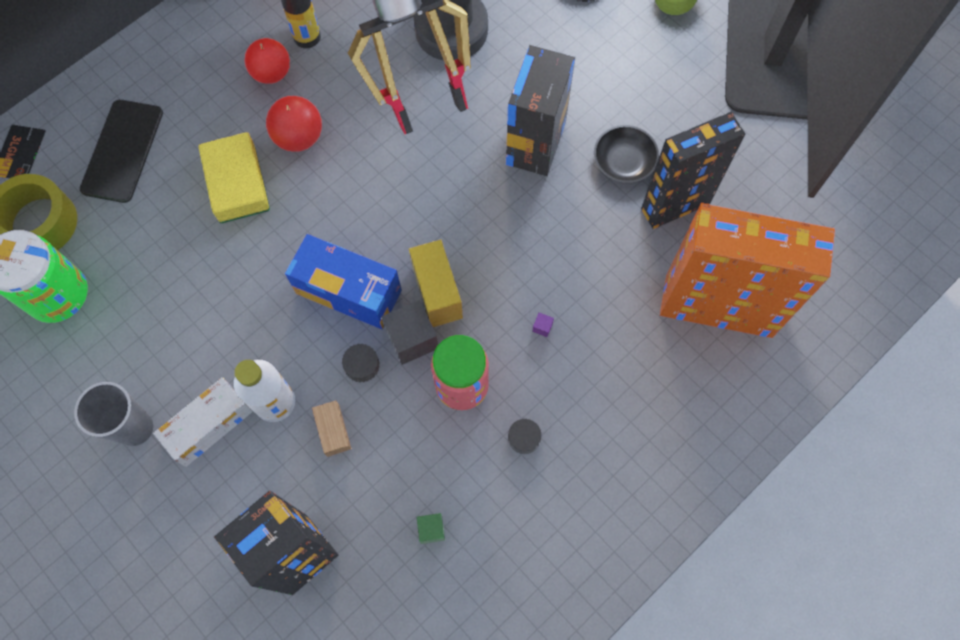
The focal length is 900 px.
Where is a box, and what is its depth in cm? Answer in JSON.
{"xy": [202, 422], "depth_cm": 113.5}
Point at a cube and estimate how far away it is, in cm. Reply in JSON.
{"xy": [430, 528], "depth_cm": 110.4}
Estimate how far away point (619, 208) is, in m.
1.28
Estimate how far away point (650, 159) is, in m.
1.29
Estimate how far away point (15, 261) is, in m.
1.12
